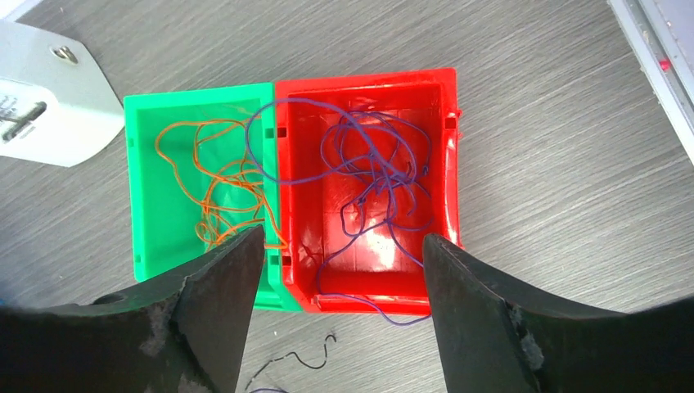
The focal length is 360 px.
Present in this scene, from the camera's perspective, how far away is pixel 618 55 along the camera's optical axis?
0.271 m

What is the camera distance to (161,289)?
8.2 cm

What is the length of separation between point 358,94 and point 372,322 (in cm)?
20.0

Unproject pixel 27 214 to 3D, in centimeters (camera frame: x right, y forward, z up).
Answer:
(-35.4, 38.5, -1.9)

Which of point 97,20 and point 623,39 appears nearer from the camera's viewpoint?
point 623,39

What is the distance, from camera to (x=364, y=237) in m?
0.315

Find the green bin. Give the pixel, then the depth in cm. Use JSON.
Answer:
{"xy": [136, 204], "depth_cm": 27.2}

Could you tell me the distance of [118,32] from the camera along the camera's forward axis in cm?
35.1

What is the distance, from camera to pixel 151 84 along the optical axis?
1.140 ft

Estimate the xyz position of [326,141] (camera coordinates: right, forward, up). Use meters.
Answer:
(-0.020, 0.312, 0.050)

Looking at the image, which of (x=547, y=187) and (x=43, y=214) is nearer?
(x=547, y=187)

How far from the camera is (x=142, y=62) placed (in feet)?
1.141

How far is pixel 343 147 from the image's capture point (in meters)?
0.311

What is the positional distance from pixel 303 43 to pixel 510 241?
0.248 m

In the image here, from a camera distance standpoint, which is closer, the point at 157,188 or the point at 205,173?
the point at 157,188

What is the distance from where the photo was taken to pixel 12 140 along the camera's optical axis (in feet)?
0.992

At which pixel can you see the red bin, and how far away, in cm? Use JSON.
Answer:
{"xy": [449, 156], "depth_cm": 22.7}

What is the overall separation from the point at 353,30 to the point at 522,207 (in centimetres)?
20.8

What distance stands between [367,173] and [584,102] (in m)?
0.182
